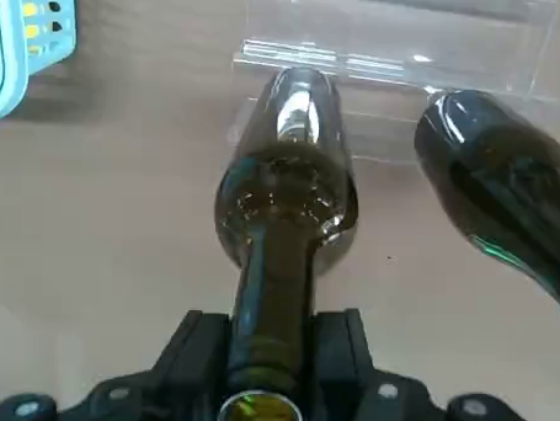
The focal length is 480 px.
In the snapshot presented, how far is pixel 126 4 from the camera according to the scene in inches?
20.90

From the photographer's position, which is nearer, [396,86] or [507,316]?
[396,86]

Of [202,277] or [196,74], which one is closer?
[196,74]

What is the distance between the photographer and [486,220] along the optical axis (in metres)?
0.270

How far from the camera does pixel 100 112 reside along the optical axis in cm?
58.9

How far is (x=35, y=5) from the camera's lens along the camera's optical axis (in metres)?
0.446

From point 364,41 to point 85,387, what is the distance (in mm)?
679

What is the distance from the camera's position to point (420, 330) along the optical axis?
695 millimetres

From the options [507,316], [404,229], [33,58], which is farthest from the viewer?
[507,316]

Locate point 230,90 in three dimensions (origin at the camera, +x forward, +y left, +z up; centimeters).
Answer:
(56.4, 5.8, 14.4)

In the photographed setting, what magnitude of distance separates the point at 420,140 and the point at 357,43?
0.628ft

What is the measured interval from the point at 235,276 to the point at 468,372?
1.258 ft

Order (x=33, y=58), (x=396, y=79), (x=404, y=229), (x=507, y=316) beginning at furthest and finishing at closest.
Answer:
(x=507, y=316) > (x=404, y=229) > (x=396, y=79) > (x=33, y=58)

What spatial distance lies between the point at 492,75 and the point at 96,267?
1.902 ft

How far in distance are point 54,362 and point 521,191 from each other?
75.0 cm

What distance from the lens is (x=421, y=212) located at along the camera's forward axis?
24.18 inches

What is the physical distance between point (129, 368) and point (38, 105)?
1.379 ft

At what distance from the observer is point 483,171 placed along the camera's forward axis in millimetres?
281

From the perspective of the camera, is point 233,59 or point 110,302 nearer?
point 233,59

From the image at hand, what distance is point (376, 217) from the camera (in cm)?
62.2

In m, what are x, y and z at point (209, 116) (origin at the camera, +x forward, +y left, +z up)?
(0.580, 0.085, 0.115)

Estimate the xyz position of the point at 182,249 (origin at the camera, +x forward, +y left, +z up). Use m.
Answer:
(0.665, 0.133, -0.052)

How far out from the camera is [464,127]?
12.76 inches
